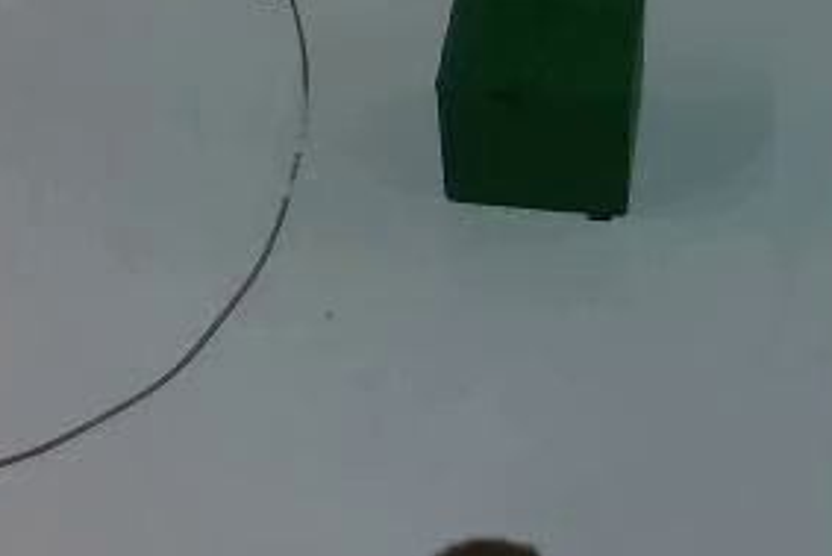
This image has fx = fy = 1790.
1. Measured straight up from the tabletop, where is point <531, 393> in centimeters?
0.0
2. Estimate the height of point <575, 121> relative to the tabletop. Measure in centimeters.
4.2
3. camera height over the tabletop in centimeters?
37.2
